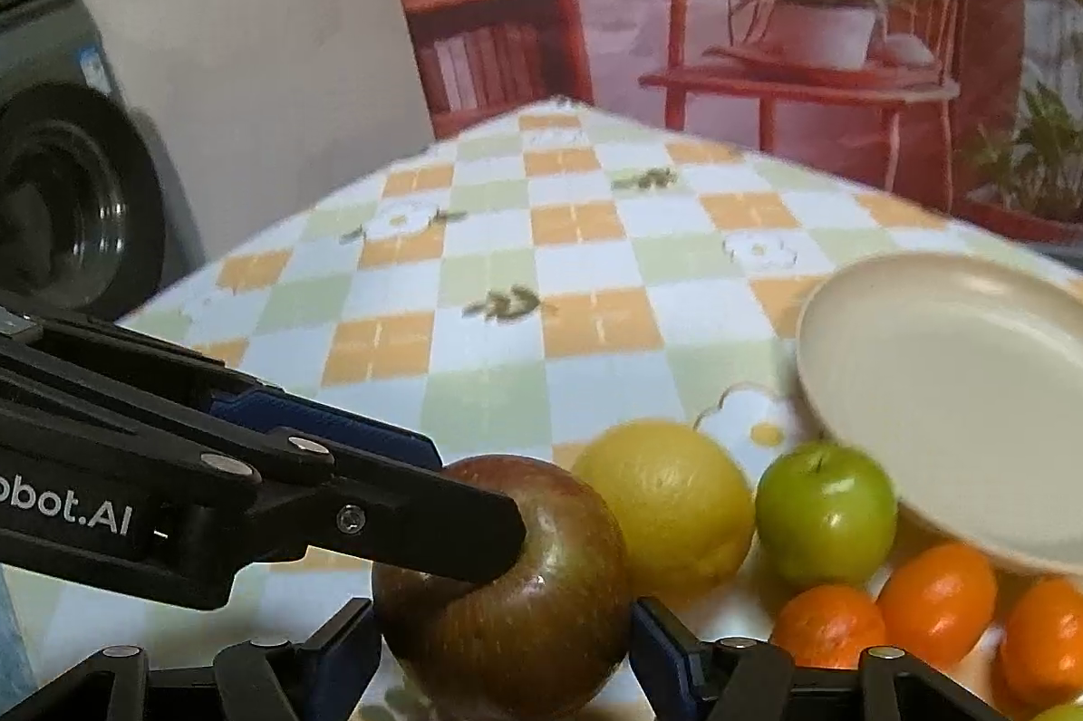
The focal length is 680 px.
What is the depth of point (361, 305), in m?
0.374
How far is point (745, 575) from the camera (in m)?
0.213
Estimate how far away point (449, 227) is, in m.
0.425
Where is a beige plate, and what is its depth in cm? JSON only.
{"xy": [1021, 425], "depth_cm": 22.6}
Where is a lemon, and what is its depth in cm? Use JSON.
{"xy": [679, 498], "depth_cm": 18.0}
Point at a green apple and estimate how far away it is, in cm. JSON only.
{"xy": [825, 498], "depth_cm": 17.7}
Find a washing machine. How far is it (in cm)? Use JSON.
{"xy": [39, 196], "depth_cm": 95.7}
